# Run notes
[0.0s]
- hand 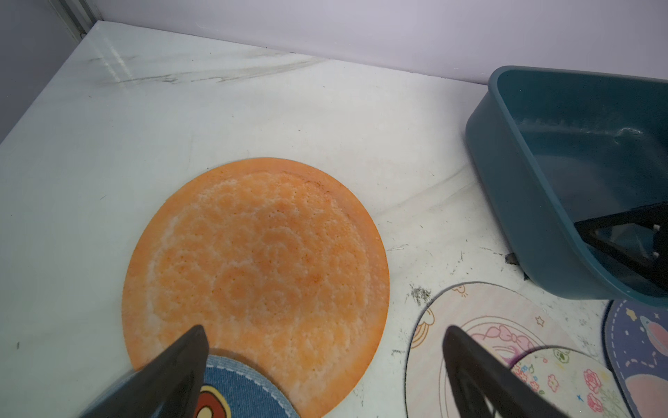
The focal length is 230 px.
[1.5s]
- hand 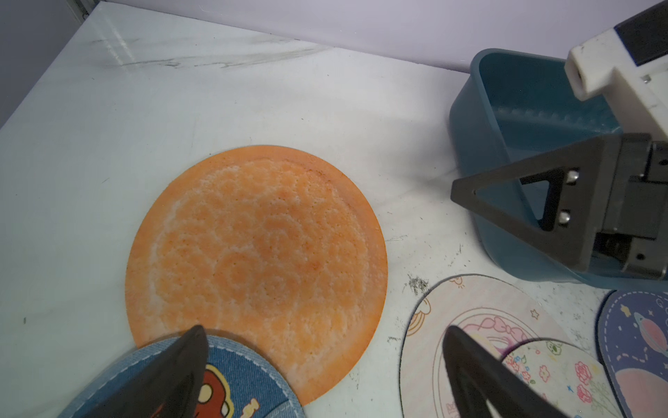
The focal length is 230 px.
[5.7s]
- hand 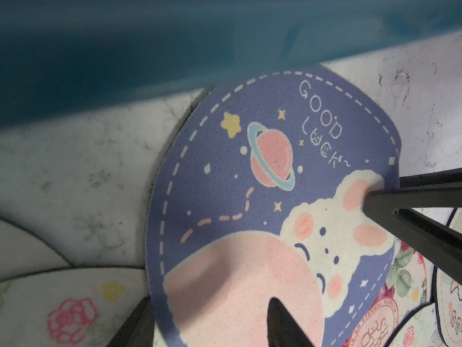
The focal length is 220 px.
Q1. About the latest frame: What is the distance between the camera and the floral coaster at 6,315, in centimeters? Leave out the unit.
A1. 7.7

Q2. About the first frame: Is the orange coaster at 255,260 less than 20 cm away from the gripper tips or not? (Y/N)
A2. Y

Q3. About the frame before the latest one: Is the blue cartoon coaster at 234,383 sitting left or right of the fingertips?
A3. left

